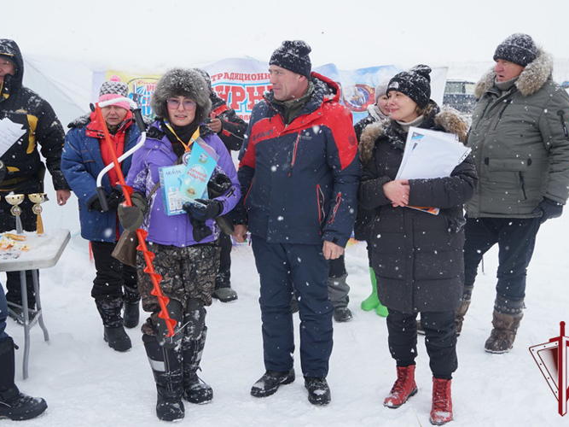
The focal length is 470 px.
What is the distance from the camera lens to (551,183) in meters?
3.10

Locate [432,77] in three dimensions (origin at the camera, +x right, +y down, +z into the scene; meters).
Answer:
(1.86, -1.70, 5.92)

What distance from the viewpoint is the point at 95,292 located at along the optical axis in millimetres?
3498

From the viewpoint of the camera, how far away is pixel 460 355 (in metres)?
3.39

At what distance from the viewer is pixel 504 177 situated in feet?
10.8

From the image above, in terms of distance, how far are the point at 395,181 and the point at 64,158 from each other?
2250mm

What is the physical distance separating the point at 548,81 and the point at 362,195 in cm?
164

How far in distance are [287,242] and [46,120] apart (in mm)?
2222

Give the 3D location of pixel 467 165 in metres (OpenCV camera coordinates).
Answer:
(0.98, -0.26, 2.55)

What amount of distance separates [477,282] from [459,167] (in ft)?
9.42

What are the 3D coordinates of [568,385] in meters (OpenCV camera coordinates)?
(1.68, 1.02, 2.80)

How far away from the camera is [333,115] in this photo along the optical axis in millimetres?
2702

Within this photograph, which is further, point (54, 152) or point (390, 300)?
point (54, 152)

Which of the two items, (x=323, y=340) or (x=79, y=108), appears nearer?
(x=323, y=340)

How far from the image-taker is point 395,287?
2.62 meters

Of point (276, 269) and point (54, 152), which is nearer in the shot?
point (276, 269)

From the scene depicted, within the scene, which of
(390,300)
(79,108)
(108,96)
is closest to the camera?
(390,300)

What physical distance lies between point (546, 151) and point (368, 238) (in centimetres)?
146

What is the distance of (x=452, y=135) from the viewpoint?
244 centimetres

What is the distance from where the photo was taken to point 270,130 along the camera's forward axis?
2.80m

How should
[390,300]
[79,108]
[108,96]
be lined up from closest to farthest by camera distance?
[390,300] → [108,96] → [79,108]

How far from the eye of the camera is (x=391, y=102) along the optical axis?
255 cm

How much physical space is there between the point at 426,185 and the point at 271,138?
3.05ft
